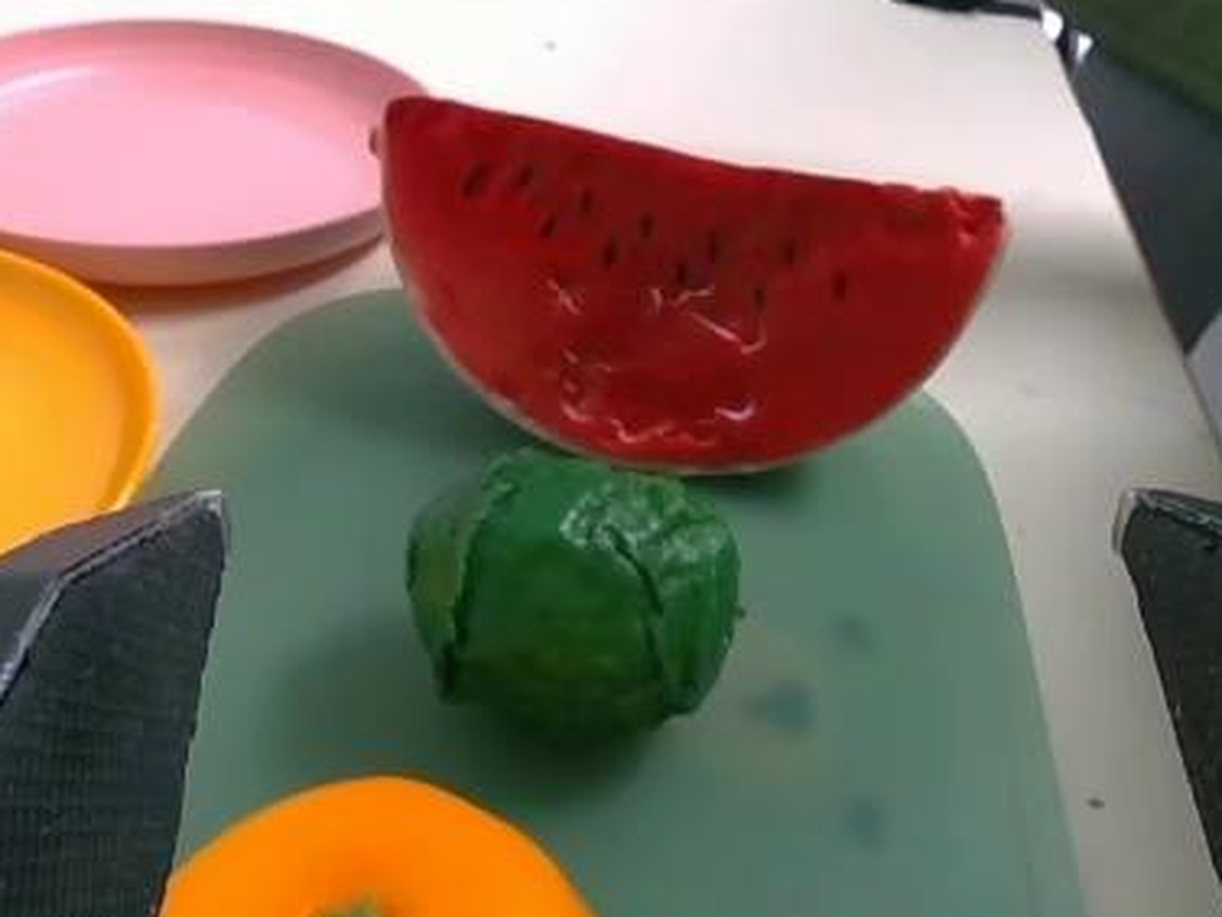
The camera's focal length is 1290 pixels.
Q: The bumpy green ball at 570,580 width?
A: I'd put it at 0.062 m.
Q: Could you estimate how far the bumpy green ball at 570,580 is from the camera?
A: Roughly 0.229 m.
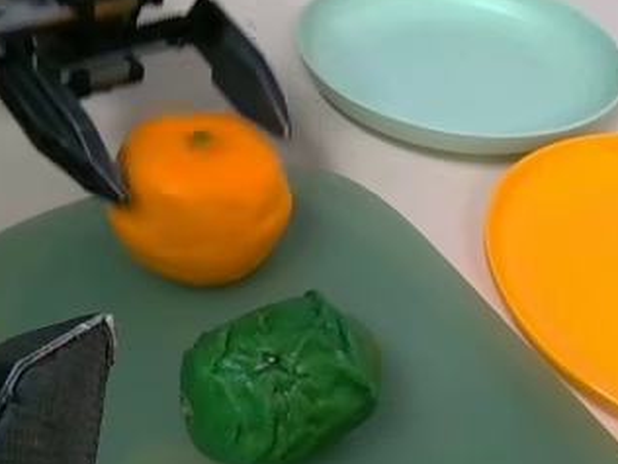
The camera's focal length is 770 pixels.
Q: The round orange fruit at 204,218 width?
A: I'd put it at 0.064 m.
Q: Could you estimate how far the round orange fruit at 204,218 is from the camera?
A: Roughly 0.285 m.
